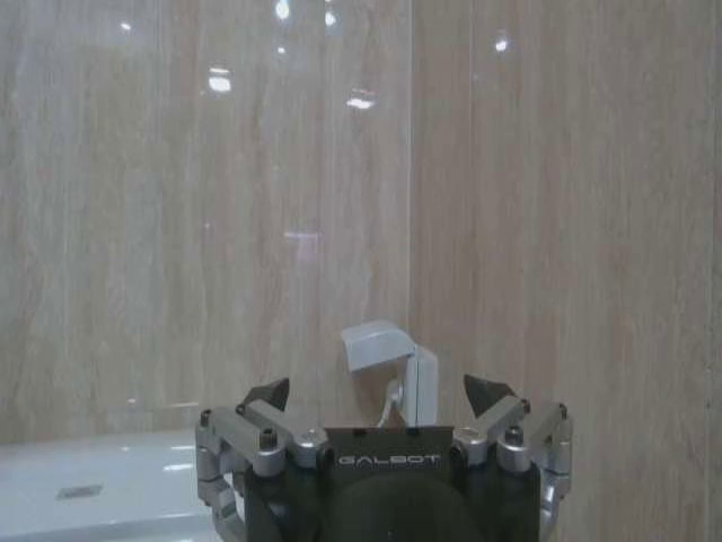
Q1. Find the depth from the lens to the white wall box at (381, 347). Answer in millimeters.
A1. I'd say 550 mm.

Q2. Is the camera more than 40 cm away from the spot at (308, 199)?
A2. Yes.

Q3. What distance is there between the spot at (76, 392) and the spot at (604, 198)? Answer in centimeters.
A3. Best guess: 69.0 cm.

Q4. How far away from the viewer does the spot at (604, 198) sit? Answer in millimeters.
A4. 248 mm from the camera.

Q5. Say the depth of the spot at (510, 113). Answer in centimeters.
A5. 35.7 cm, roughly.

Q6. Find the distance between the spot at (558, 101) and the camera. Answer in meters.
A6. Looks like 0.291 m.

